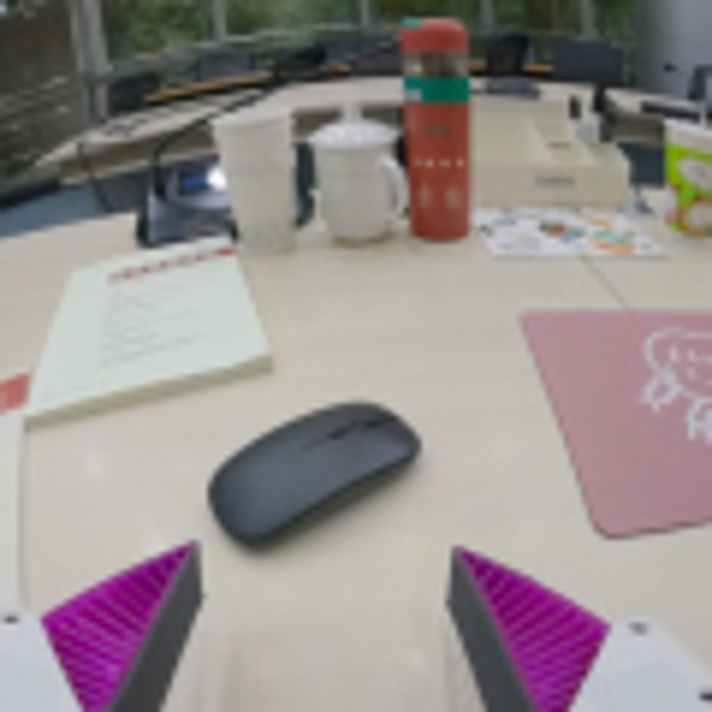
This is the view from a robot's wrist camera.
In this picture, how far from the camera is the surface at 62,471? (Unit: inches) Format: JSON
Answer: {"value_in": 10.9}
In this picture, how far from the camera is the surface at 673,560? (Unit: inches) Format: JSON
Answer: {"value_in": 8.0}
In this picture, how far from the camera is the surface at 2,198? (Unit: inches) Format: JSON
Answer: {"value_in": 166.8}
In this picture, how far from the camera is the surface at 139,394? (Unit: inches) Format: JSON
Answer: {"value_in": 12.8}
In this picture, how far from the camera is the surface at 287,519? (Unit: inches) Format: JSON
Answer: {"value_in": 9.0}
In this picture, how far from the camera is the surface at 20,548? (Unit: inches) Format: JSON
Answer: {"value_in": 8.8}
